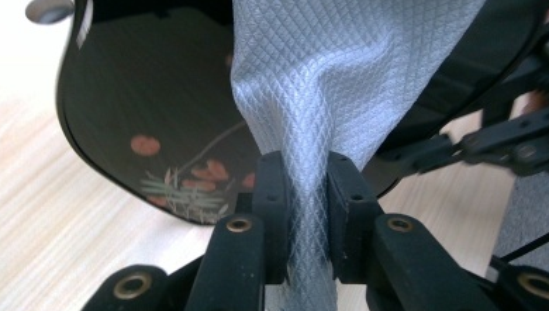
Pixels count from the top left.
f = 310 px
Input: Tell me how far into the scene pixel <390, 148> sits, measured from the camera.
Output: About 197 mm from the camera.
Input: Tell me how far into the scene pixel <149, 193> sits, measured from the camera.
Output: About 200 mm from the camera.
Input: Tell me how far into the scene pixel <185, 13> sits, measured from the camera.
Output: About 101 mm from the camera.
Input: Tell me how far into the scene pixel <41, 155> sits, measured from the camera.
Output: About 269 mm from the camera.
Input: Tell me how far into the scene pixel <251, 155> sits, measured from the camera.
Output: About 170 mm from the camera.
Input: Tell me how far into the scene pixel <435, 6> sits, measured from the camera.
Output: About 87 mm from the camera.
